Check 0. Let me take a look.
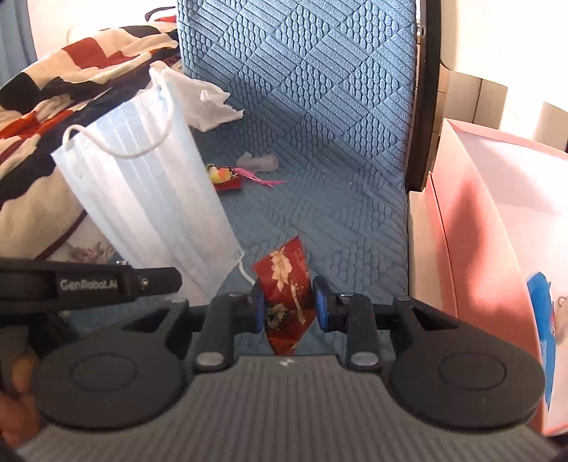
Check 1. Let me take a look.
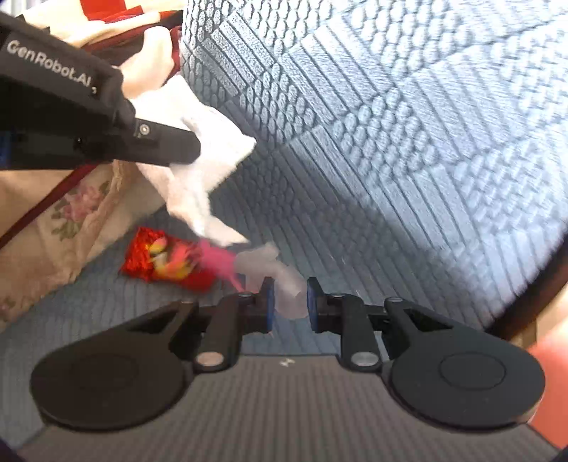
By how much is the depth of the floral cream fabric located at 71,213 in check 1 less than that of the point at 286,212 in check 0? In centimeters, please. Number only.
15.1

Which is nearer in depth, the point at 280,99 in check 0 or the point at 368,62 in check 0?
point at 368,62 in check 0

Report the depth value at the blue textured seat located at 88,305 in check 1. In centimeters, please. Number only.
18.1

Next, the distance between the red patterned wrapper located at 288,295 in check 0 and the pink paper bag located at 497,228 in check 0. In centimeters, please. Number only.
14.9

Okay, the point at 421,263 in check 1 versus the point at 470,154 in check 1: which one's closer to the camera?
point at 470,154 in check 1

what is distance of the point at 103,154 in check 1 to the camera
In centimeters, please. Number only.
10.1

